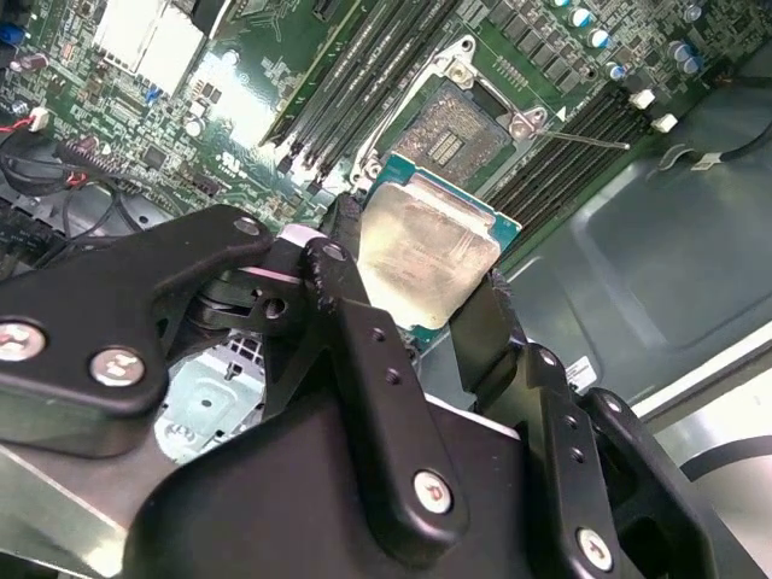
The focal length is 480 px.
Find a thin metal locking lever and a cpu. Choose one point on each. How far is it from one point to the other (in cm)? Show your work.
Thin metal locking lever: at (582, 139), depth ≈ 27.1 cm
Cpu: at (428, 256), depth ≈ 14.3 cm
Difference in the image plane ≈ 12.4 cm
Depth difference = 27.1 - 14.3 = 12.8 cm
Total distance = sqrt(difference in the image plane^2 + depth difference^2) = sqrt(12.4^2 + 12.8^2) = 17.8 cm
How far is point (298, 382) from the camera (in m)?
0.094
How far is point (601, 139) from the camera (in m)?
0.270
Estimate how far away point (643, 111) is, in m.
0.250
